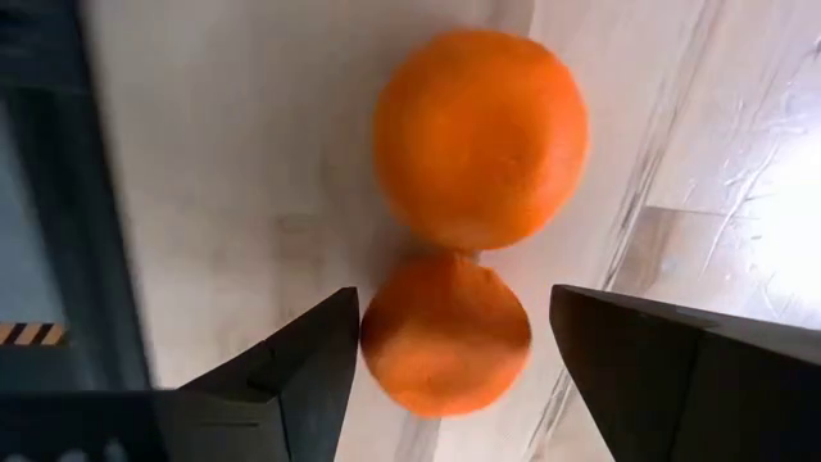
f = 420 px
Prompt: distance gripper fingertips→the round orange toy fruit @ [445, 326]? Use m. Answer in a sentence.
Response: Distance from the claw tips to the round orange toy fruit @ [445, 326] is estimated at 0.016 m.

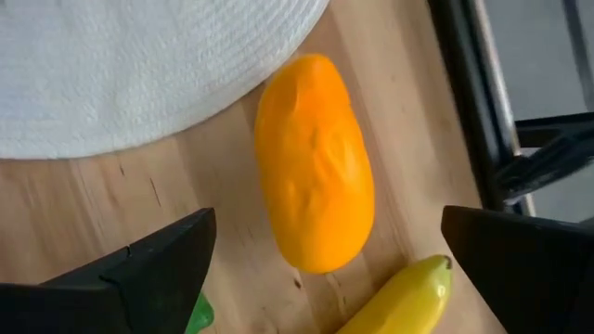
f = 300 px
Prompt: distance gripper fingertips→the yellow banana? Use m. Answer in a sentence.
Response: Distance from the claw tips to the yellow banana is estimated at 0.112 m.

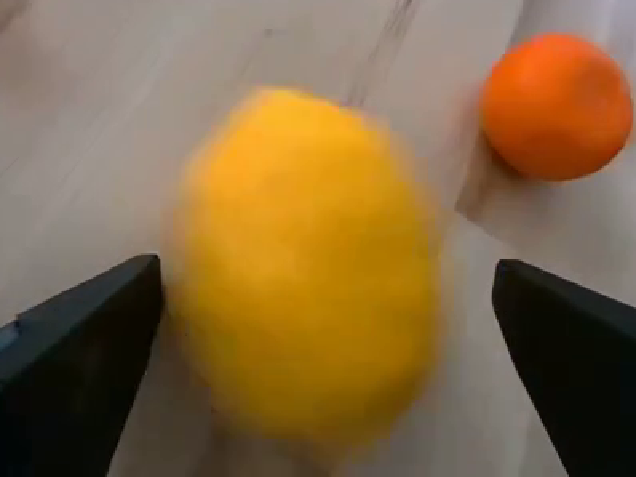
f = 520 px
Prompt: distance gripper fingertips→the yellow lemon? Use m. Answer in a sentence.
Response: Distance from the claw tips to the yellow lemon is estimated at 0.031 m.

